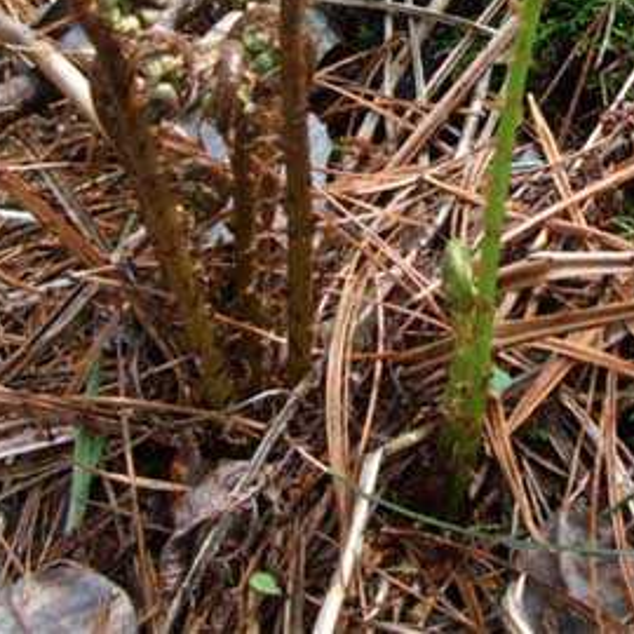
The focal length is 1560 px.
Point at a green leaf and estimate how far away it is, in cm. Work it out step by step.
Position in the image: (83, 463)
Edge pixels: (73, 531), (97, 362)
Span in the image = √((97 − 73)² + (531 − 362)²) = 171 px
Physical span ≈ 4.9 cm
Distance = focal length × physical span ÷ span in the image = 1560 × 4.9 ÷ 171 = 44.7 cm
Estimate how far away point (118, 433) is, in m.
0.453
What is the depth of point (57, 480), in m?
0.451
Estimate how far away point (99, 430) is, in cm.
45.1
